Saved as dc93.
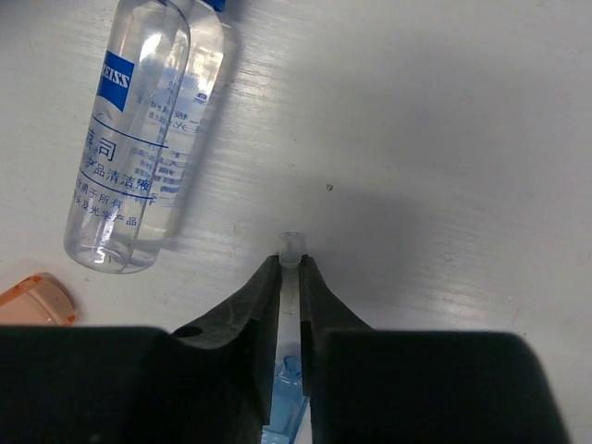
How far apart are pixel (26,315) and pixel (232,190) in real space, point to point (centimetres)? 9.9
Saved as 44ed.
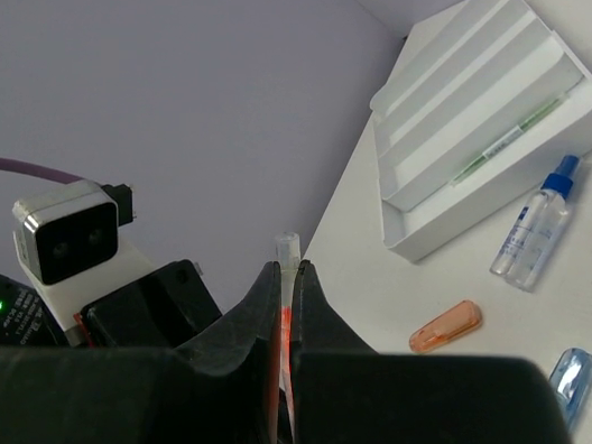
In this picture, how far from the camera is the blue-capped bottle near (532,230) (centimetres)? 37.9
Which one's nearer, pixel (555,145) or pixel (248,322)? pixel (248,322)
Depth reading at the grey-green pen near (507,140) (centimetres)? 47.8
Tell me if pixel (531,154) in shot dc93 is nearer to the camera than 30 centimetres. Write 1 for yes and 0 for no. 1
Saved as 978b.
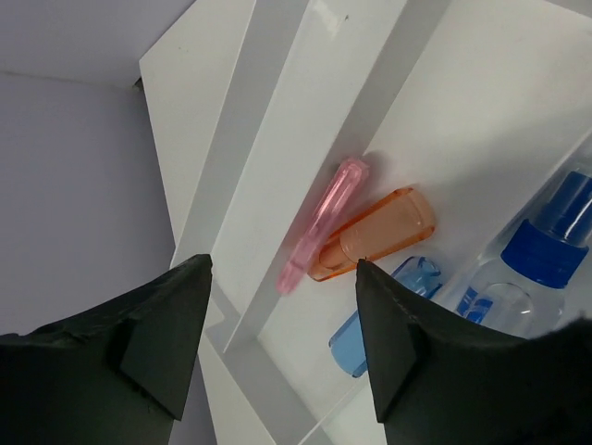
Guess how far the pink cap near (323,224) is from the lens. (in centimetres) 19.8
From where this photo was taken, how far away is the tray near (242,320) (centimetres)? 25.8
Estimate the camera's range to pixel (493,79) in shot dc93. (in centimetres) 12.6
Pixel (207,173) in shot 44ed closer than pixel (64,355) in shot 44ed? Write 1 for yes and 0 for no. 0
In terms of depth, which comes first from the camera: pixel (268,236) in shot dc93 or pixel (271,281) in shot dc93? pixel (271,281) in shot dc93
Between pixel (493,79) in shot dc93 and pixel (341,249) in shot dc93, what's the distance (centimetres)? 8.3
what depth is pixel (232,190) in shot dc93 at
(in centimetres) 14.0
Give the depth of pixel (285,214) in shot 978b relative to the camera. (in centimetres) 24.3
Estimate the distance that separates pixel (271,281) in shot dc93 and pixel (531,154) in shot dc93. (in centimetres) 10.6
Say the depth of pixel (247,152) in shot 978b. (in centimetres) 25.6
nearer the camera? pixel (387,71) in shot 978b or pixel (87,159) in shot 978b pixel (387,71) in shot 978b
